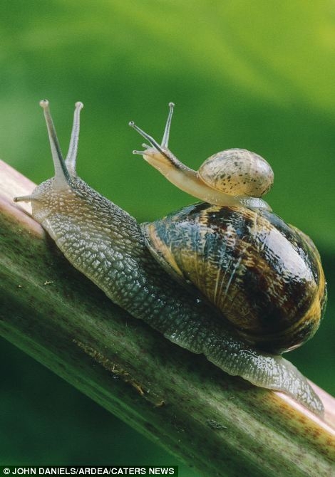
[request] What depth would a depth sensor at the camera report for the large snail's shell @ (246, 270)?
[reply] Maybe 4.9 inches.
